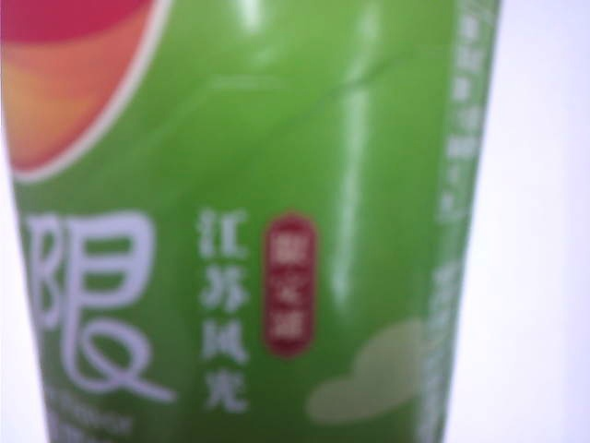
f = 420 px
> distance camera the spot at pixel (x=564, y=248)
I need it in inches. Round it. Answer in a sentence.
The estimated depth of the spot at pixel (x=564, y=248) from the camera is 11 inches.
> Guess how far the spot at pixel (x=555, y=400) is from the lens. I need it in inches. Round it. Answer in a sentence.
The z-distance from the camera to the spot at pixel (x=555, y=400) is 11 inches.
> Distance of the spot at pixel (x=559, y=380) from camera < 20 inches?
Yes
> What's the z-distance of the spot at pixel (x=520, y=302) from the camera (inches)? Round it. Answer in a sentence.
Looking through the camera, the spot at pixel (x=520, y=302) is about 11 inches away.
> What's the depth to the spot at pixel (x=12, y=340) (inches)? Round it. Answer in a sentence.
Relative to the camera, the spot at pixel (x=12, y=340) sits at a depth of 12 inches.
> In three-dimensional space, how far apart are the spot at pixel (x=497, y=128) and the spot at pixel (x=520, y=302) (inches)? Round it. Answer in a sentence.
In the real scene, the spot at pixel (x=497, y=128) and the spot at pixel (x=520, y=302) are separated by 5 inches, point to point.
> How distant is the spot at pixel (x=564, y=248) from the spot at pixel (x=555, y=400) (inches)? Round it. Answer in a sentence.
The spot at pixel (x=564, y=248) lies at a distance from the spot at pixel (x=555, y=400) of about 4 inches.
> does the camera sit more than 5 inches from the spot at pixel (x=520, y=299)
Yes
